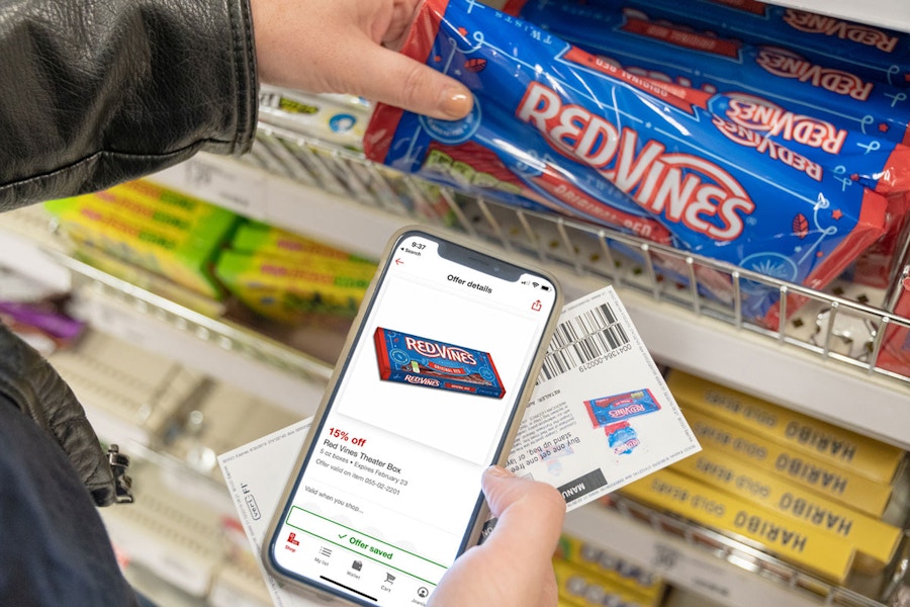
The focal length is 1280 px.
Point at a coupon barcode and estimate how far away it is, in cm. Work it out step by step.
Location: (582, 341)
Edges: (537, 378), (617, 319)
Apparent size = √((617 − 537)² + (378 − 319)²) = 99 px
Actual size ≈ 4.9 cm
Distance = focal length × actual size ÷ apparent size = 1280 × 4.9 ÷ 99 = 63.4 cm
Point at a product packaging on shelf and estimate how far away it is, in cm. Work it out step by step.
Location: (747, 522)
Edges: (626, 486), (850, 565)
Apparent size = √((850 − 626)² + (565 − 486)²) = 238 px
Actual size ≈ 12.8 cm
Distance = focal length × actual size ÷ apparent size = 1280 × 12.8 ÷ 238 = 68.8 cm
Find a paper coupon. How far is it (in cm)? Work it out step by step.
Location: (599, 408)
Edges: (588, 501), (611, 286)
Apparent size = √((611 − 588)² + (501 − 286)²) = 216 px
Actual size ≈ 10.3 cm
Distance = focal length × actual size ÷ apparent size = 1280 × 10.3 ÷ 216 = 61.0 cm
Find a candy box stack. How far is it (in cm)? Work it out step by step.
Location: (149, 232)
Edges: (46, 205), (219, 248)
Apparent size = √((219 − 46)² + (248 − 205)²) = 178 px
Actual size ≈ 12.2 cm
Distance = focal length × actual size ÷ apparent size = 1280 × 12.2 ÷ 178 = 87.7 cm
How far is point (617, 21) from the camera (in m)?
0.666
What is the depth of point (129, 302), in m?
0.898
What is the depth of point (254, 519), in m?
0.620
